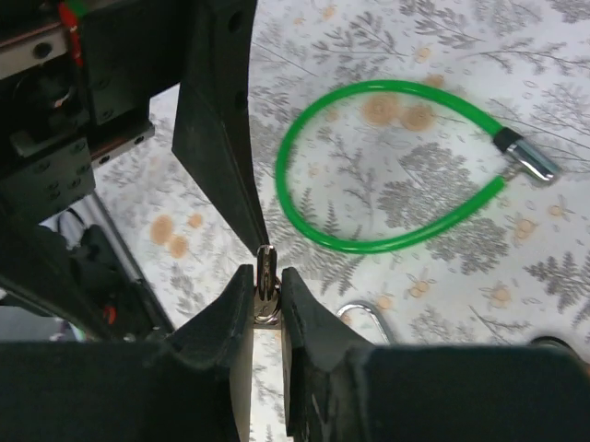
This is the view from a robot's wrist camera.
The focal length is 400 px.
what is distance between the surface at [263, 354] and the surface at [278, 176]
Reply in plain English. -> Estimated: 19cm.
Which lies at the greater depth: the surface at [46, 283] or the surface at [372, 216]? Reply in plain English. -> Probably the surface at [372, 216].
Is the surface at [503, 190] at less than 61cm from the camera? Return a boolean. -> true
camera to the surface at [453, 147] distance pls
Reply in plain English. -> It's about 38cm away.
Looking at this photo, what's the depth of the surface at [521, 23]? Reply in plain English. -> I'd estimate 38cm.
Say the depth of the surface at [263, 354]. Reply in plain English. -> 40cm or so.
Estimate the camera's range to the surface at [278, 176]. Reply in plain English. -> About 44cm.
